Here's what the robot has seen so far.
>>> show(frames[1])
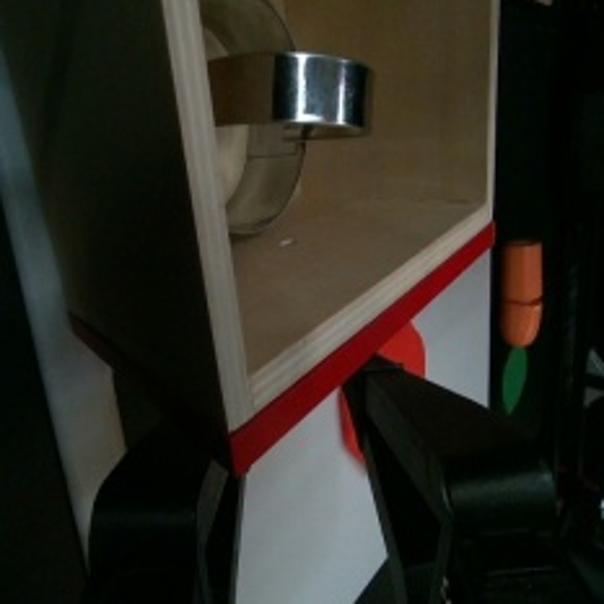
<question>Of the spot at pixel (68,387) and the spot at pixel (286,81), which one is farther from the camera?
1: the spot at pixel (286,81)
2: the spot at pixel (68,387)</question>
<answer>2</answer>
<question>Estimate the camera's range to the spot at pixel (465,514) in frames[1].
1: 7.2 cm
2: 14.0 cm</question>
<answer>1</answer>
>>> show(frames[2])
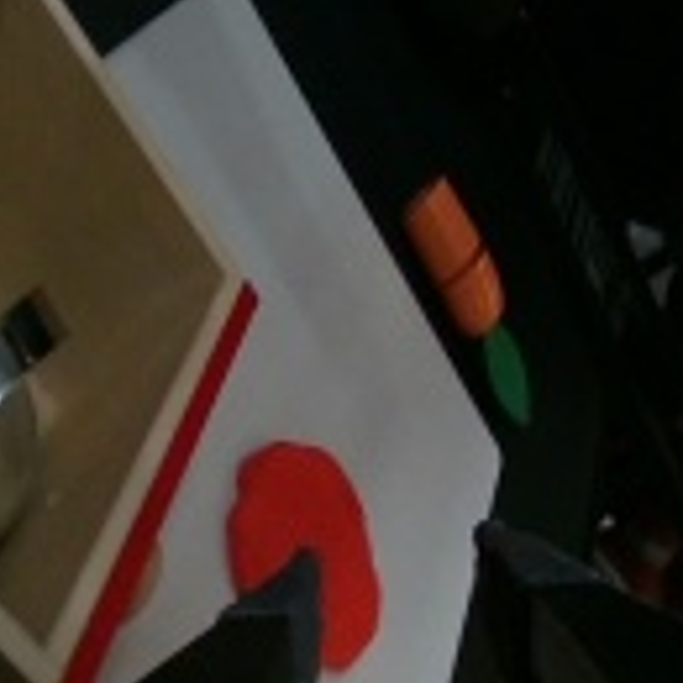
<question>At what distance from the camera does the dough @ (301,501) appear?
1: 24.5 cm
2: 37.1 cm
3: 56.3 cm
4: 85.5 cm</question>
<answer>2</answer>
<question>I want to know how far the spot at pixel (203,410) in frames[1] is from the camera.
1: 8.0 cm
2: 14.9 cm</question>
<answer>1</answer>
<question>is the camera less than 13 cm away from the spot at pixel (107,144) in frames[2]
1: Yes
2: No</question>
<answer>2</answer>
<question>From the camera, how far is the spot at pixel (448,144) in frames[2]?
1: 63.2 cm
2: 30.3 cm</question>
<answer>1</answer>
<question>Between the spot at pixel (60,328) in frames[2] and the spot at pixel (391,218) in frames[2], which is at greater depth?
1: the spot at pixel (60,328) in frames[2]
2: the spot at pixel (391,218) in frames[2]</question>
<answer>2</answer>
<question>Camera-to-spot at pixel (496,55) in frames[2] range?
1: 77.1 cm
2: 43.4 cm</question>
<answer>1</answer>
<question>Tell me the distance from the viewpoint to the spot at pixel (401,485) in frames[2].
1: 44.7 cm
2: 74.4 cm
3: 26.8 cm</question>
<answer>1</answer>
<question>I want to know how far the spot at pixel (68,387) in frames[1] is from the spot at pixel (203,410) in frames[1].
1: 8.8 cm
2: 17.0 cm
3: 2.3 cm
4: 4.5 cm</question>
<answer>1</answer>
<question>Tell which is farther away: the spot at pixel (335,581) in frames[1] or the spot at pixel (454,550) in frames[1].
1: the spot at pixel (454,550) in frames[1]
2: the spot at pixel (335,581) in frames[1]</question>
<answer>2</answer>
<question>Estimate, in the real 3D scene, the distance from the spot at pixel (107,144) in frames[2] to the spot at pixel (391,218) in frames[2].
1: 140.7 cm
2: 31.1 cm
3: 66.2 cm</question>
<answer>2</answer>
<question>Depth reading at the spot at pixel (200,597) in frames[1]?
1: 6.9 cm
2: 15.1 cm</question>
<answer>1</answer>
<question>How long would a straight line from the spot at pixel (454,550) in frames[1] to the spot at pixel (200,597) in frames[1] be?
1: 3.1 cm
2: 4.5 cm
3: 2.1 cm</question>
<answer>2</answer>
